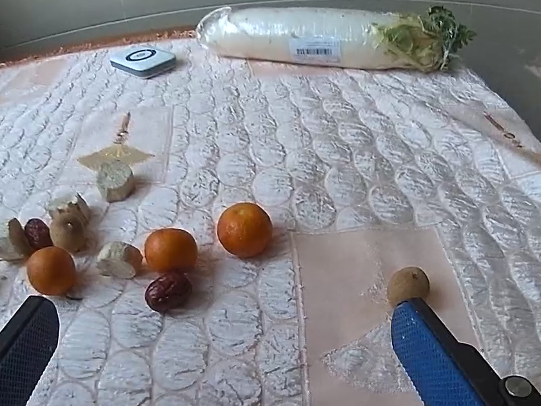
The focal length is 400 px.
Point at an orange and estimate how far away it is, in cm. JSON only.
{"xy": [245, 226], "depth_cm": 23.6}
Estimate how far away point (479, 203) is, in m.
0.252
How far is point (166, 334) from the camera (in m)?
0.210
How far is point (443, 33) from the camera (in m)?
0.379
